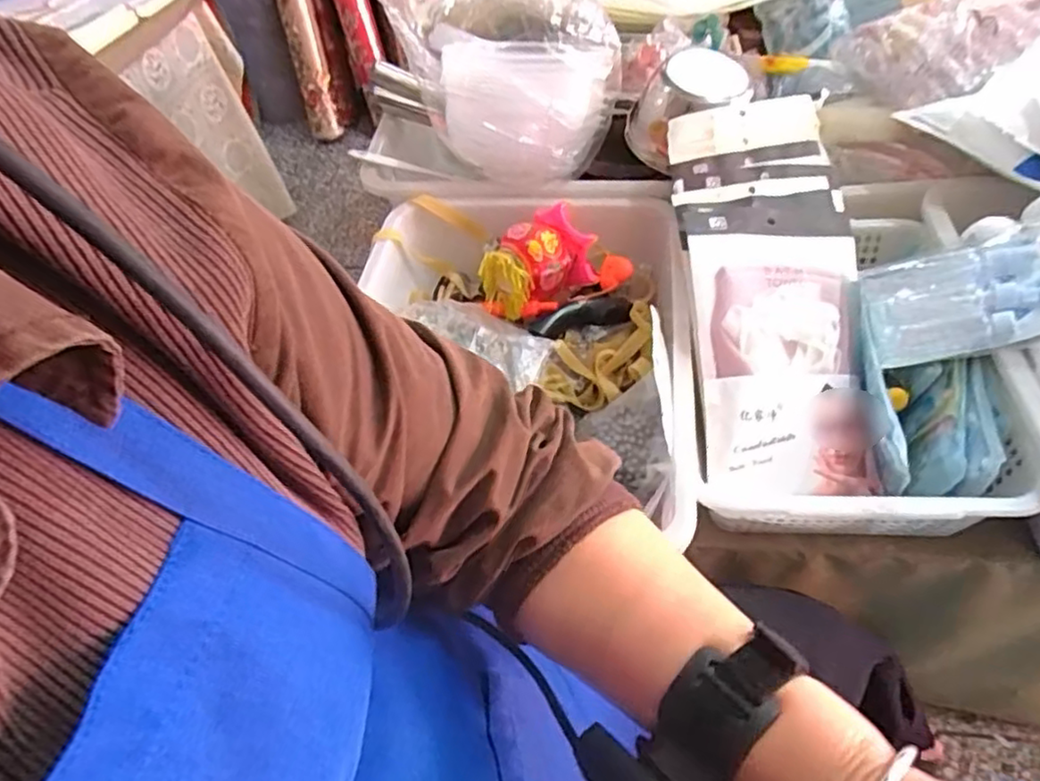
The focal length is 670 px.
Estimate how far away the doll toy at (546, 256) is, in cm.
76.3
